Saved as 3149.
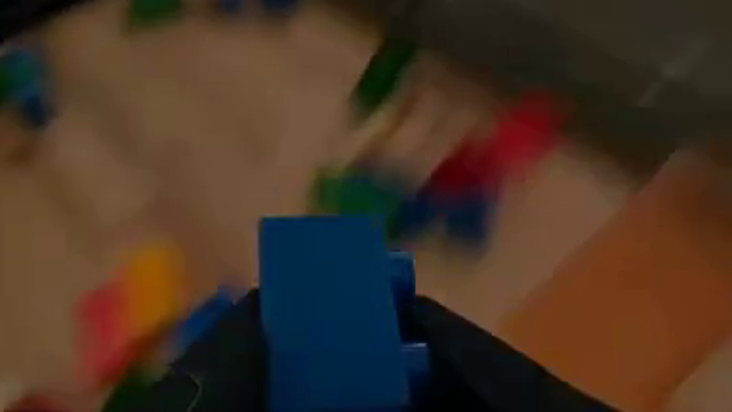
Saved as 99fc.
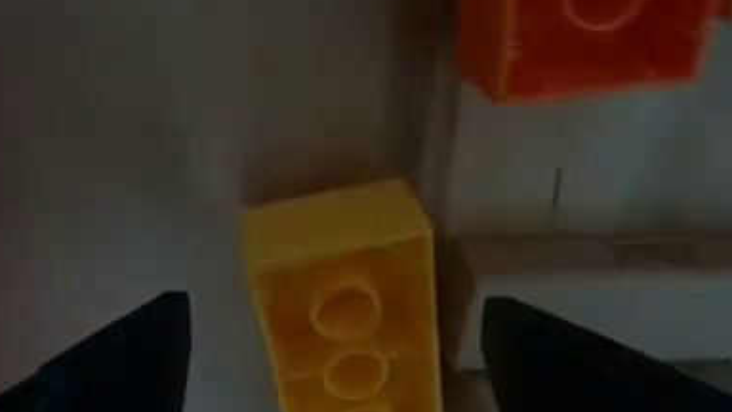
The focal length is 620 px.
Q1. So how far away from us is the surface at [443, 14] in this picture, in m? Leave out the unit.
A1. 0.114

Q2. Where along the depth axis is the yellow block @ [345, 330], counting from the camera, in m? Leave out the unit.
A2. 0.117

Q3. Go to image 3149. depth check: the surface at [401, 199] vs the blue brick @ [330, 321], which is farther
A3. surface at [401, 199]

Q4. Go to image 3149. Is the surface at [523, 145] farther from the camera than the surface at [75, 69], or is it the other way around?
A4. surface at [75, 69]

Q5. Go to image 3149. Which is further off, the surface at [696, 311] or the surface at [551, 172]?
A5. surface at [551, 172]

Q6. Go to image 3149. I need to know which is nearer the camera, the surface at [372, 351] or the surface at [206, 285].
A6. surface at [372, 351]

